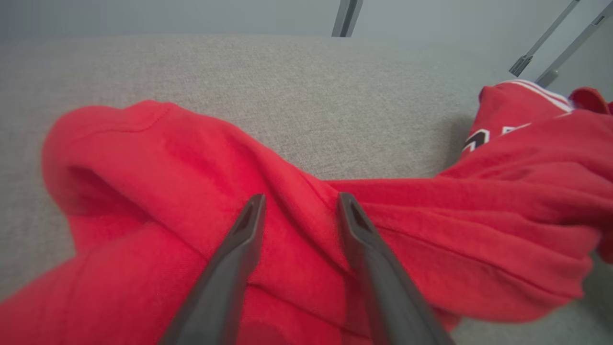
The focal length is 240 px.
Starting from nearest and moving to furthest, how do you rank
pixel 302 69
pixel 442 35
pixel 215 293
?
pixel 215 293 < pixel 302 69 < pixel 442 35

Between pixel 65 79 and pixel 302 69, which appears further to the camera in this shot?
pixel 302 69

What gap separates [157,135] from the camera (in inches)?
4.17

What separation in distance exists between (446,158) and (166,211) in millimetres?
195

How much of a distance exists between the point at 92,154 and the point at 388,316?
114 mm

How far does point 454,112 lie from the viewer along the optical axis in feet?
0.798

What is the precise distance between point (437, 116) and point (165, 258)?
246 millimetres

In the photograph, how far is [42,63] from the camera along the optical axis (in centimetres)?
16.0

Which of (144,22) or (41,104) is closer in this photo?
(41,104)

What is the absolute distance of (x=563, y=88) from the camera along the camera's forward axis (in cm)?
89.9

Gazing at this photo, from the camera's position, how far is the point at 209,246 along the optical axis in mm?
91

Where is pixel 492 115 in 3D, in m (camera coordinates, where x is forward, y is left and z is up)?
(0.150, -0.121, 0.033)

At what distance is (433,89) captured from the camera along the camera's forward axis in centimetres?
27.1

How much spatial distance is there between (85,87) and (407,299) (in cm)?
21.0

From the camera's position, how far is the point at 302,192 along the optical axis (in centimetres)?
10.5

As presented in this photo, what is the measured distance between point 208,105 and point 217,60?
0.069 metres

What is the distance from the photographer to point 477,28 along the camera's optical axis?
0.812 m

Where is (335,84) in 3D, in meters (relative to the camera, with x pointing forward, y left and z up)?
(0.221, -0.028, 0.076)

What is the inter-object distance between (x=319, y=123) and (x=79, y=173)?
0.443 feet

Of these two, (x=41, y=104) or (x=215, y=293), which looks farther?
(x=41, y=104)

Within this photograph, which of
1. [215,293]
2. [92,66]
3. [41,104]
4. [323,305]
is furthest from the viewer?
[92,66]

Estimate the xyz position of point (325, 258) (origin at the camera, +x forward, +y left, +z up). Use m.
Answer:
(0.098, -0.008, -0.038)

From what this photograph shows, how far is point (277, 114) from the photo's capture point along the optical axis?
17.1 cm
